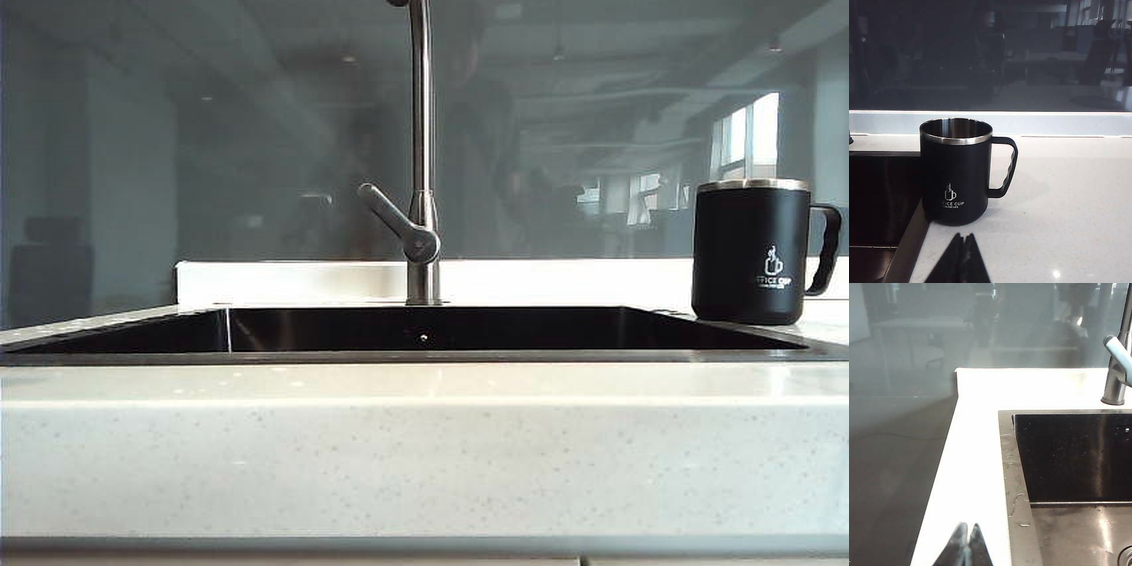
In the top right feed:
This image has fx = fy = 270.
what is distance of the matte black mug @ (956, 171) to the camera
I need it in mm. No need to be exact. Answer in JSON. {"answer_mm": 282}
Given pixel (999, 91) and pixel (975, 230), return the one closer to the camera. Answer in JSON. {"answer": "pixel (975, 230)"}
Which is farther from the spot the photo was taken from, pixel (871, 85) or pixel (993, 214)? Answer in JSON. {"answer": "pixel (871, 85)"}
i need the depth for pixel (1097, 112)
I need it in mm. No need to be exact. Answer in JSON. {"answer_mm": 616}
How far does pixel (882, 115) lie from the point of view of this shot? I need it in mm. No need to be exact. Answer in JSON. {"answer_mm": 605}
